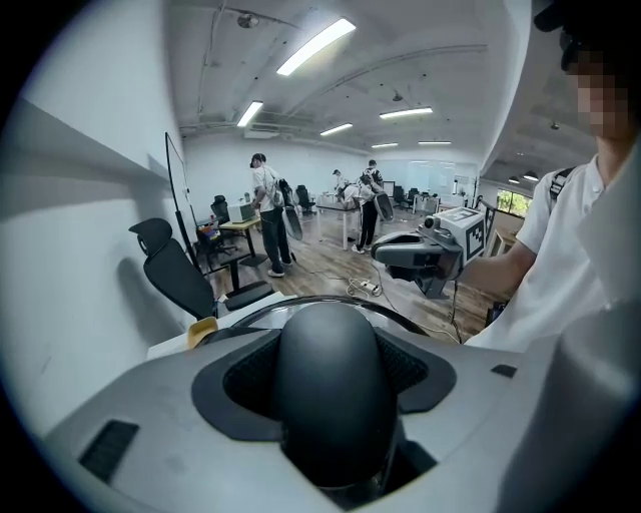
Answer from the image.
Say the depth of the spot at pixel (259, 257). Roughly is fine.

Roughly 2.6 metres

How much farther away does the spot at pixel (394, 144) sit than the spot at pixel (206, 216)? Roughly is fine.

Roughly 1.3 metres

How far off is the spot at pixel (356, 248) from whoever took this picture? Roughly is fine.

Roughly 2.7 metres

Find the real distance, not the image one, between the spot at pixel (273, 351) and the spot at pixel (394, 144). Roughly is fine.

Roughly 7.1 metres

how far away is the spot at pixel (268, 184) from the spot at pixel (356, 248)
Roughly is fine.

Roughly 1.7 metres

